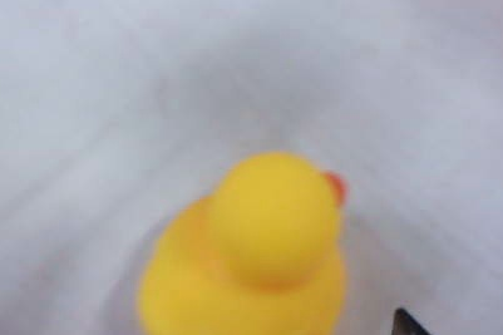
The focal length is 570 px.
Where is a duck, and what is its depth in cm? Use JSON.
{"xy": [240, 299], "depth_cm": 11.7}
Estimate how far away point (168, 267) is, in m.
0.13
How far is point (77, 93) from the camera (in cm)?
19.0
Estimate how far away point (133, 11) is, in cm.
21.3
